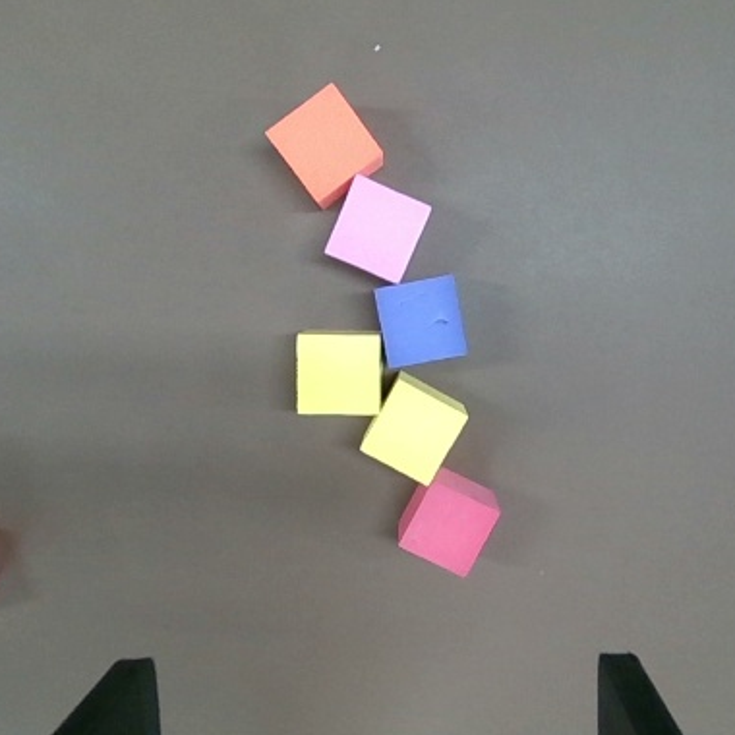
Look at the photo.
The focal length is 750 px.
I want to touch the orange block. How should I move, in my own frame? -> 6.0 cm left / 19.9 cm up / 38.7 cm forward.
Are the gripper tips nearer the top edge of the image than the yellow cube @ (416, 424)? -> No.
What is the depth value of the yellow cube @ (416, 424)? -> 56.1 cm.
